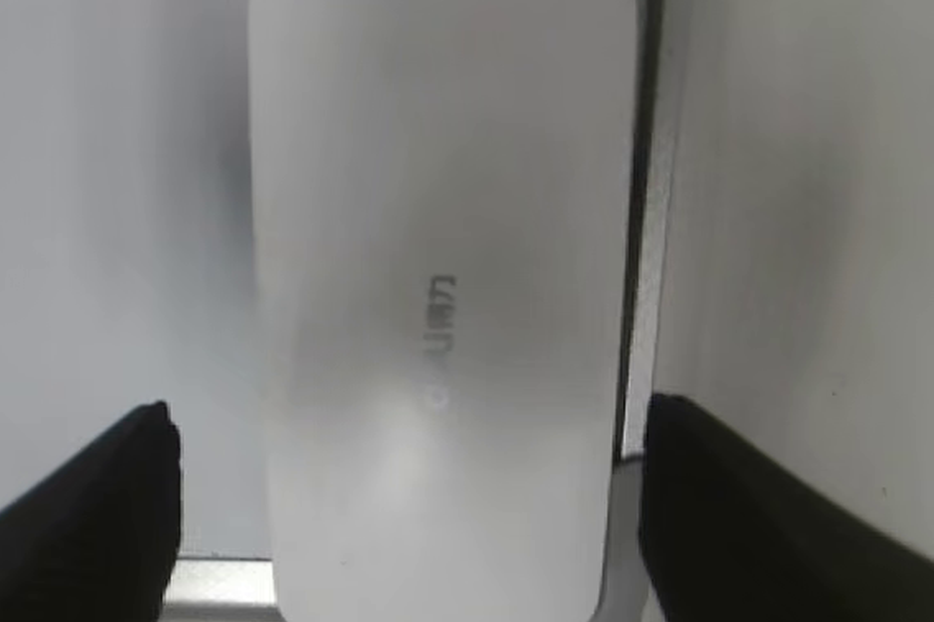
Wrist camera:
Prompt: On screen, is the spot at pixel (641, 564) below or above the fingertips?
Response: In the photo, the spot at pixel (641, 564) is below the fingertips.

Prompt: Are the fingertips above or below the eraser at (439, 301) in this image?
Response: The fingertips appear below the eraser at (439, 301) in the image.

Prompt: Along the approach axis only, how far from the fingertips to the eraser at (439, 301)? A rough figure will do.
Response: The axial distance from the jaws to the eraser at (439, 301) is 3 cm.

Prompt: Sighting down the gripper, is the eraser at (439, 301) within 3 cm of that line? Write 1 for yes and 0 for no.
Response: 1

